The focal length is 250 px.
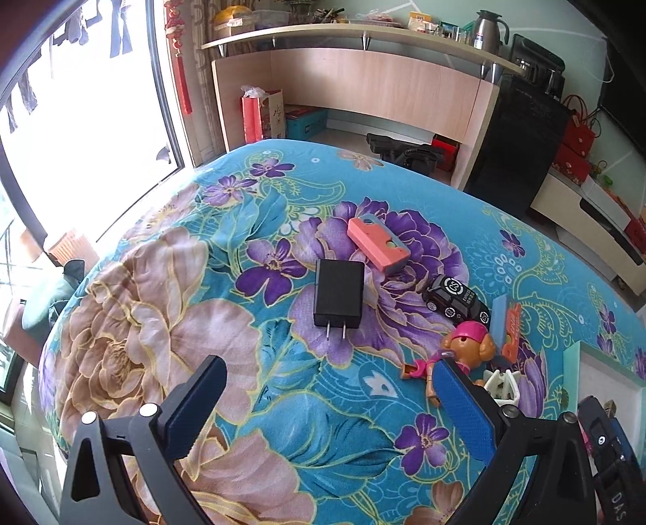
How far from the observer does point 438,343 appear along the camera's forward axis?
198mm

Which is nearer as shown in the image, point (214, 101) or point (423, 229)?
point (423, 229)

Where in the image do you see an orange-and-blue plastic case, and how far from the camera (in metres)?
[510, 323], 0.184 metres

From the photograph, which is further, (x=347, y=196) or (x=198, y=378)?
(x=347, y=196)

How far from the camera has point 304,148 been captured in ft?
1.242

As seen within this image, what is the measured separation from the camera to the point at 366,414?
0.536 ft

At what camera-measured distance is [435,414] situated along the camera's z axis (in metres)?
0.161

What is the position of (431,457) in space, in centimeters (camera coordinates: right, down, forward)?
(7.7, 12.9, 14.0)

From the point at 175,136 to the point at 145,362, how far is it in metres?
1.458

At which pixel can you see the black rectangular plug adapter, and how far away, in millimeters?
(338, 293), 194 millimeters

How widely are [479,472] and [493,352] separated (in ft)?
0.338

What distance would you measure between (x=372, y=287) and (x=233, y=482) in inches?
8.04

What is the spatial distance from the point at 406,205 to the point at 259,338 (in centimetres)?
23.9

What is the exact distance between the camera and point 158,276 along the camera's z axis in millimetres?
212

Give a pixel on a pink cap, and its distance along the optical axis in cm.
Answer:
(469,330), 17.0 cm

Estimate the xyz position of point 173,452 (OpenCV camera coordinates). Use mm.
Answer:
(-49, 53, 53)

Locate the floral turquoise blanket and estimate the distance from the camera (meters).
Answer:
(283, 424), 0.156 meters

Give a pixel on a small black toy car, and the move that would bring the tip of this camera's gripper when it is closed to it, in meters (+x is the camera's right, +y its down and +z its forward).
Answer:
(456, 300), offset (0.113, -0.021, 0.065)

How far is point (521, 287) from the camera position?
0.759 feet

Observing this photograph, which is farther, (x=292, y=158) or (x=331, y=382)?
(x=292, y=158)

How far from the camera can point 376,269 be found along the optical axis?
242mm

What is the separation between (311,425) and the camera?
0.157 meters
